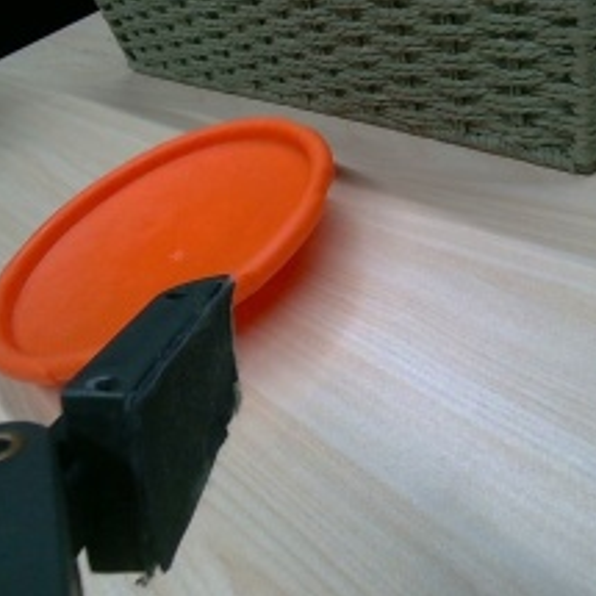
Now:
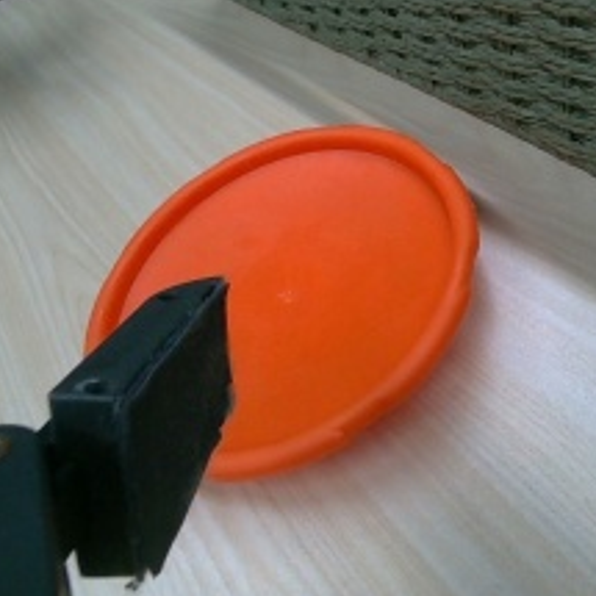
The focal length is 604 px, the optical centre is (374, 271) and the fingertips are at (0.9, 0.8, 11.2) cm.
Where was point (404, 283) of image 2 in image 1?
[277, 223]
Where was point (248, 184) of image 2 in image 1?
[144, 181]
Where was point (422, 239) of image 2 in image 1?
[289, 189]
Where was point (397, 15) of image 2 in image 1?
[272, 41]
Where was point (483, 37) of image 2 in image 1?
[337, 39]
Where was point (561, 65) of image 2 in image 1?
[395, 43]
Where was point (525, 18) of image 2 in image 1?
[363, 12]
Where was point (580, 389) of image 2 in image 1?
[433, 278]
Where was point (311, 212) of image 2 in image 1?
[201, 192]
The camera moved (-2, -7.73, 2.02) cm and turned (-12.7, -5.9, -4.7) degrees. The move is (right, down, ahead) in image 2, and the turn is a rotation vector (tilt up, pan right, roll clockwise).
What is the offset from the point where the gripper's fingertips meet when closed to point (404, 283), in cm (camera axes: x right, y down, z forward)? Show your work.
In image 1: (277, 223)
Lens distortion: small
Without the rotation = (277, 223) rotated by (12.7, 5.9, 4.7) degrees = (347, 79)
Disparity in y = 79 - 283 = -204 px
Pixels from centre = 79 - 271 = -192 px
Depth = (focal length * move down - pixels from centre * move ahead) / disparity = (604 * (-7.73) - (-192) * 2.02) / (-204) = (-4668.92 - (-387.84)) / (-204) = -4281.08 / (-204) = 21.0 cm
Right of the camera = (x - centre x) * depth / focal length = (404 - 374) * 21.0 / 604 = 1.0 cm
Down from the camera = (y - centre y) * depth / focal length = (283 - 271) * 21.0 / 604 = 0.4 cm
Offset = (right, down, depth) - fingertips = (1.0, 0.4, 21.0) - (0.9, 0.8, 11.2) = (0.1, -0.4, 9.8) cm
Is that point where the fingertips would close? no
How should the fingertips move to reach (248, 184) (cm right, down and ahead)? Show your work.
In image 1: (144, 181)
Lens distortion: small
Without the rotation = (144, 181) rotated by (12.7, 5.9, 4.7) degrees = (215, 26)
Disparity in y = 26 - 184 = -158 px
Pixels from centre = 26 - 271 = -245 px
Depth = (focal length * move down - pixels from centre * move ahead) / disparity = (604 * (-7.73) - (-245) * 2.02) / (-158) = (-4668.92 - (-494.9)) / (-158) = -4174.02 / (-158) = 26.4 cm
Right of the camera = (x - centre x) * depth / focal length = (248 - 374) * 26.4 / 604 = -5.5 cm
Down from the camera = (y - centre y) * depth / focal length = (184 - 271) * 26.4 / 604 = -3.8 cm
Offset = (right, down, depth) - fingertips = (-5.5, -3.8, 26.4) - (0.9, 0.8, 11.2) = (-6.4, -4.6, 15.2) cm
Is that point where the fingertips would close? no
